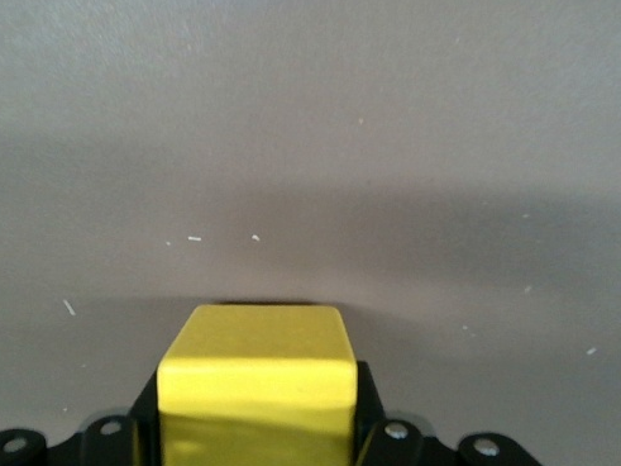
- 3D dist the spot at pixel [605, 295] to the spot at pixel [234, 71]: 6 inches
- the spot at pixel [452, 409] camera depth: 8 inches
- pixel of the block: [256, 366]
